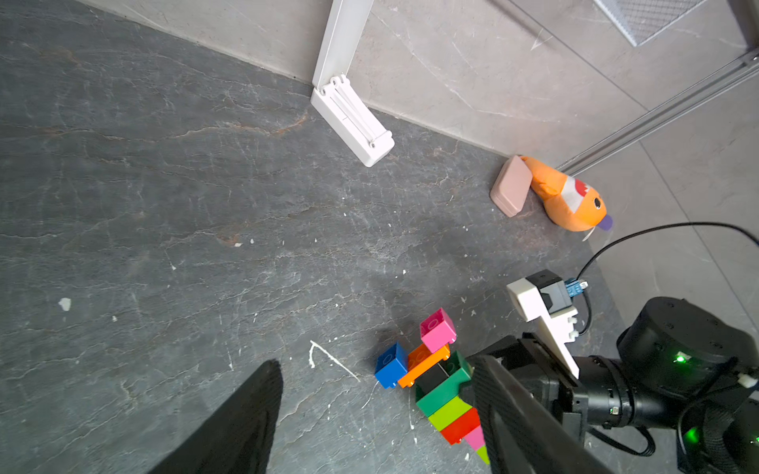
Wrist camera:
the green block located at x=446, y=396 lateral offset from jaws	Right 7 centimetres
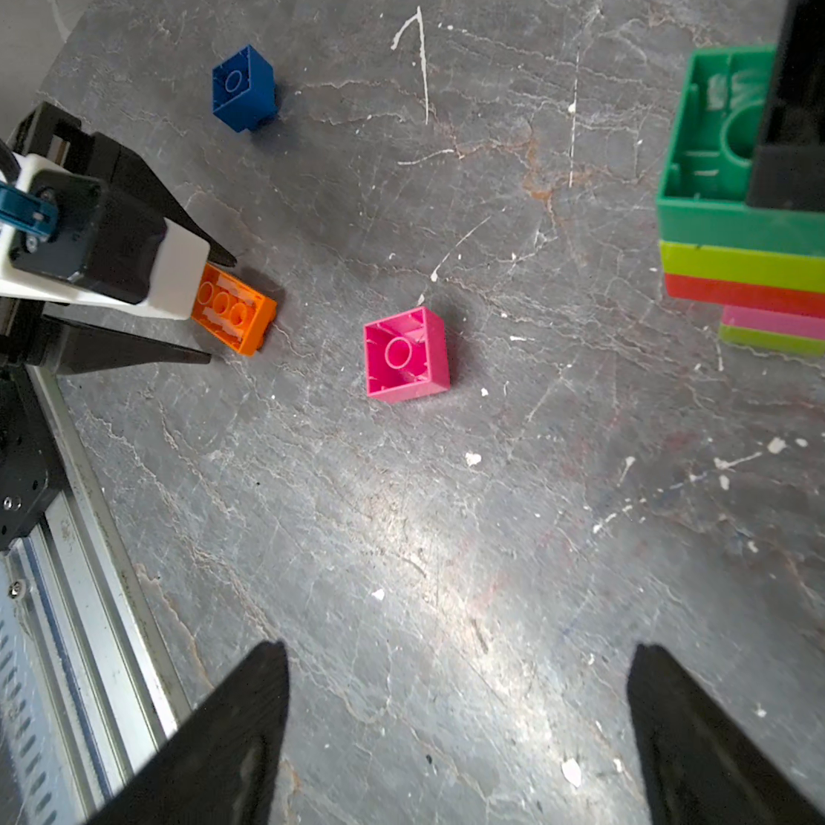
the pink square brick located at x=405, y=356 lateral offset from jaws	Left 3 centimetres
